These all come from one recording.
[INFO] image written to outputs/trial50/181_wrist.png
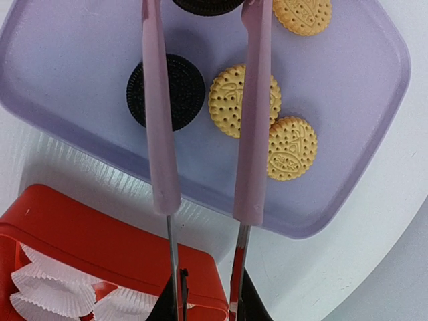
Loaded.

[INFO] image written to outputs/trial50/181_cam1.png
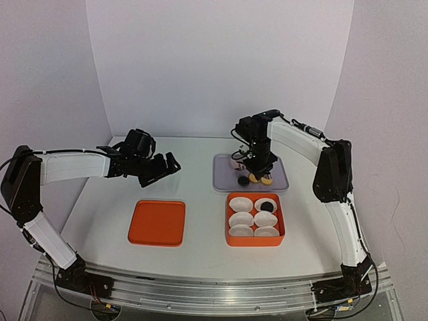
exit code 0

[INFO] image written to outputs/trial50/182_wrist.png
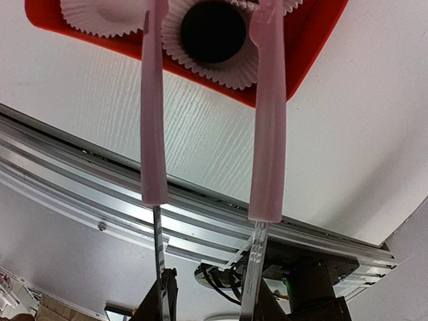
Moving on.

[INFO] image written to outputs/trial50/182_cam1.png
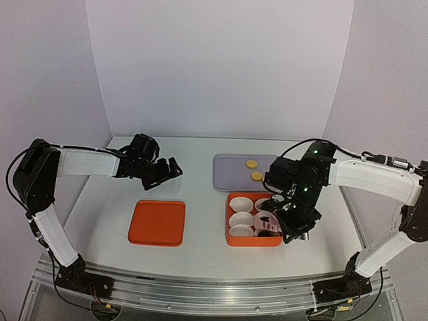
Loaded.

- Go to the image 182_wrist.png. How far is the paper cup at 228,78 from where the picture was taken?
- 0.152 m
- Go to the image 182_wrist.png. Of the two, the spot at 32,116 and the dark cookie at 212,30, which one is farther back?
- The spot at 32,116
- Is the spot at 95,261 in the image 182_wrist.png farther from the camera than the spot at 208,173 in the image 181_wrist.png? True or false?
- True
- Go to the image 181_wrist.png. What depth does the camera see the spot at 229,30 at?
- 0.128 m
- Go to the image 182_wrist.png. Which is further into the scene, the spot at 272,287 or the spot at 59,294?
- The spot at 59,294
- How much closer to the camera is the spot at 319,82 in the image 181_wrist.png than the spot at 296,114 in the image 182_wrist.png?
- 0.035 m
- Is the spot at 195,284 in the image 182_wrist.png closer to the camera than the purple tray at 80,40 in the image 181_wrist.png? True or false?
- False
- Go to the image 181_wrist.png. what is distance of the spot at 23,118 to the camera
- 0.110 m
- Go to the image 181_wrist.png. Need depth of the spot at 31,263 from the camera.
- 0.151 m
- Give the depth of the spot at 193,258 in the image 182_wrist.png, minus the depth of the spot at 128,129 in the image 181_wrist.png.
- 0.142 m
